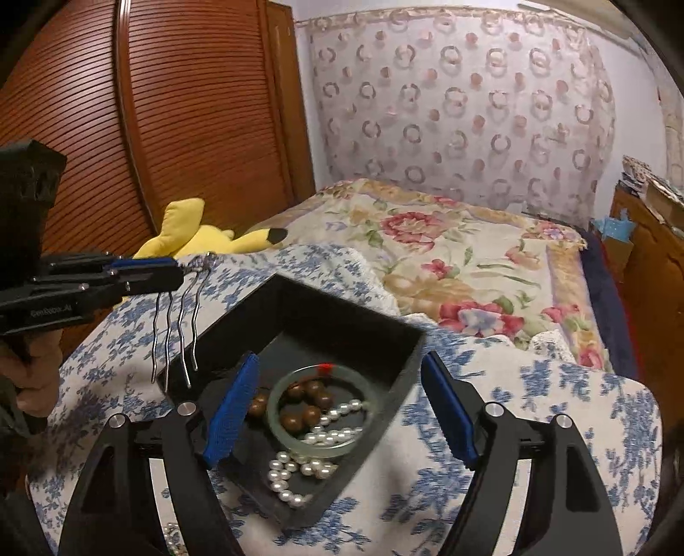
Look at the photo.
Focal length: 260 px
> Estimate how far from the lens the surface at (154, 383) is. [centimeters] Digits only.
19.9
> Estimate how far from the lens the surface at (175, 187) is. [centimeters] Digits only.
75.8
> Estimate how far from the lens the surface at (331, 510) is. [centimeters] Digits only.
11.6
